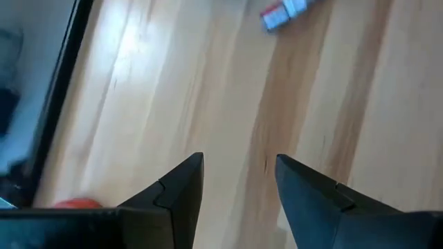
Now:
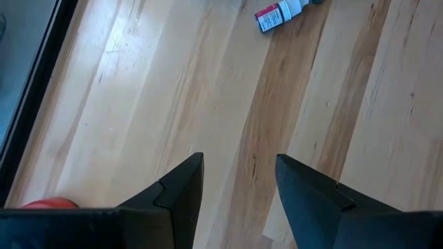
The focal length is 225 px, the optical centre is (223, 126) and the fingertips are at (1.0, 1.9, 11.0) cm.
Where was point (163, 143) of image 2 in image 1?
[177, 143]
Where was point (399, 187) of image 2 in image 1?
[410, 179]
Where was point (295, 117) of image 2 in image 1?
[303, 113]
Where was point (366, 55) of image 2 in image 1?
[372, 48]
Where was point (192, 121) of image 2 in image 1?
[204, 121]
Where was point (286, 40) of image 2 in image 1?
[292, 37]
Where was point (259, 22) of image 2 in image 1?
[264, 21]
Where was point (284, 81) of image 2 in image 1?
[291, 77]
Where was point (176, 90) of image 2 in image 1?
[187, 91]
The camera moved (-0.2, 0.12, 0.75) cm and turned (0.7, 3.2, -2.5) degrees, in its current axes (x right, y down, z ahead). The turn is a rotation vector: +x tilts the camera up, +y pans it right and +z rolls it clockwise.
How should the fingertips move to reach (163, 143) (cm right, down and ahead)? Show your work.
In image 1: (177, 143)
Lens distortion: small
With the camera's turn undone = (177, 143) rotated by (-0.7, -3.2, 2.5) degrees = (163, 144)
Shift in y = 144 − 143 = 1 px, too small to triangulate
Depth ≈ 24.0 cm
Right of the camera = (x − centre x) × depth ÷ focal length = (163 − 223) × 24.0 ÷ 225 = -6.4 cm
Down from the camera = (y − centre y) × depth ÷ focal length = (143 − 126) × 24.0 ÷ 225 = 1.8 cm
From the fingertips = (right, down, depth) − fingertips = (-6.4, 1.8, 24.0) − (1.0, 1.9, 11.0) = (-7.4, -0.1, 13.0) cm
Between the fingers? no
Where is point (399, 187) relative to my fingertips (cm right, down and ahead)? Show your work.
In image 1: (410, 179)
Lens distortion: small
With the camera's turn undone = (410, 179) rotated by (-0.7, -3.2, 2.5) degrees = (388, 187)
Shift in x = 388 − 399 = -11 px
Pixels from centre = 388 − 223 = 165 px
Depth = (focal length × move right − pixels from centre × move ahead) ÷ shift = (225 × (-0.2) − 165 × 0.75) ÷ (-11) = (-45 − 123.75) ÷ (-11) = -168.75 ÷ (-11) = 15.3 cm
Right of the camera ≈ 12.2 cm
Down from the camera ≈ 4.3 cm
From the fingertips = (right, down, depth) − fingertips = (12.2, 4.3, 15.3) − (1.0, 1.9, 11.0) = (11.2, 2.4, 4.3) cm
Between the fingers? no
